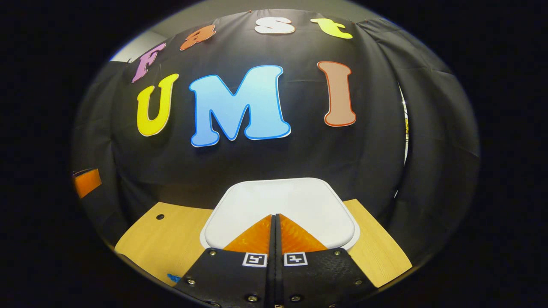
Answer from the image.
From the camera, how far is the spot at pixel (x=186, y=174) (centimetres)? 51.6 cm
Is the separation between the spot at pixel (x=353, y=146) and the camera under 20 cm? no
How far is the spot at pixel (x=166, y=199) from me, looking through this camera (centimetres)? 54.1 cm
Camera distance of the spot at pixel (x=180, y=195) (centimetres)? 54.0 cm
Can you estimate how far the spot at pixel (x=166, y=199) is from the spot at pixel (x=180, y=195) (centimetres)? 13.6 cm
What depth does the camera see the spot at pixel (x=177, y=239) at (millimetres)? 352 mm
